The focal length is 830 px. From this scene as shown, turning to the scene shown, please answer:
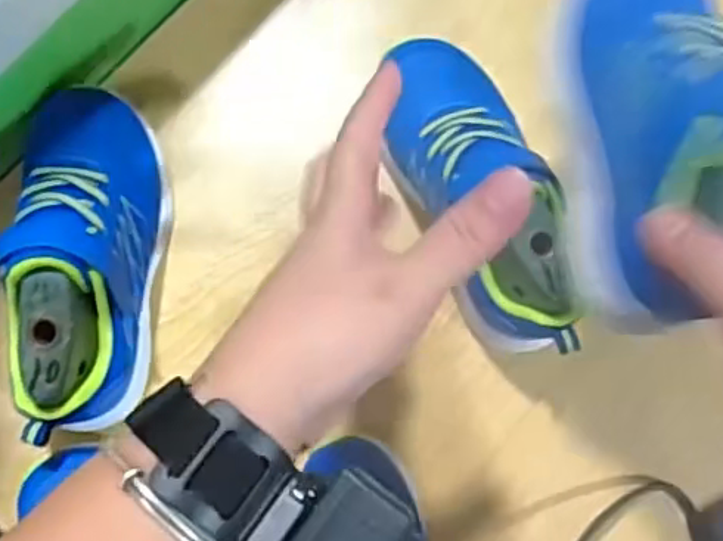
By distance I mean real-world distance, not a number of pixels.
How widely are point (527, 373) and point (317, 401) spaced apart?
0.248 meters

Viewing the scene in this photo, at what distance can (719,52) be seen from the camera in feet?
1.132

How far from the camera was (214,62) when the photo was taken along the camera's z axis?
0.518 m

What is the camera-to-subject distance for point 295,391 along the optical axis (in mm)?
275

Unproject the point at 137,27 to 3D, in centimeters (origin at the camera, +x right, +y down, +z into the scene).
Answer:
(-13.6, -14.8, 50.6)

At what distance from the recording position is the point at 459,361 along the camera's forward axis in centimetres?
49.2

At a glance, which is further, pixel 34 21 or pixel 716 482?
pixel 716 482

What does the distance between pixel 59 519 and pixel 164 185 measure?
0.259 meters

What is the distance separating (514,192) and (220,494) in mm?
138

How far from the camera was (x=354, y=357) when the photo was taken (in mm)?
278

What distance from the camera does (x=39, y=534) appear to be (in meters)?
0.270

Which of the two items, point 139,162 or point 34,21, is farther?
point 139,162

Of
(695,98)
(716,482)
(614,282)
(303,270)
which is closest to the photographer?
(303,270)

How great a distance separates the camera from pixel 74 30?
0.491m

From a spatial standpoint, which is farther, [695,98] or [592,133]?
[592,133]

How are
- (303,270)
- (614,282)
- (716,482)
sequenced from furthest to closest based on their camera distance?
1. (716,482)
2. (614,282)
3. (303,270)

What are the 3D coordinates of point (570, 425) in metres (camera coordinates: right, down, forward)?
(0.125, 0.092, 0.493)

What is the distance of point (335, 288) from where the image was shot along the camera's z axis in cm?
28.5

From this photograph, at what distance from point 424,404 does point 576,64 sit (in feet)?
0.692

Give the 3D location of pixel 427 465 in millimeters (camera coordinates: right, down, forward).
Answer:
(38, 113, 482)

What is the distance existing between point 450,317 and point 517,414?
0.227 ft

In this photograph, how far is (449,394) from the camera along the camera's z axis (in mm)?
489

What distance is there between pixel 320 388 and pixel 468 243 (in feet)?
0.230
